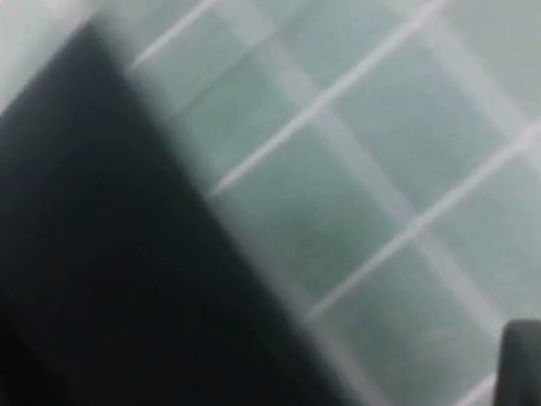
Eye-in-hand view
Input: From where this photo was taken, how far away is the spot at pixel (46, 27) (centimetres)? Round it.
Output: approximately 30 centimetres
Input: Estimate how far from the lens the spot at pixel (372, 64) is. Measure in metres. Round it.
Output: approximately 0.29 metres
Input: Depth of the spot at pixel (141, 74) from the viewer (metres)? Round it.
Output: approximately 0.29 metres
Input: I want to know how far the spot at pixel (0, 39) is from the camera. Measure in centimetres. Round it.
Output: approximately 30 centimetres
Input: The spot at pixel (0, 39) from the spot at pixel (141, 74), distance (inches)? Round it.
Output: approximately 2 inches
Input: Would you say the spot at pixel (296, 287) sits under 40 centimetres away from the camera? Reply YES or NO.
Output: YES
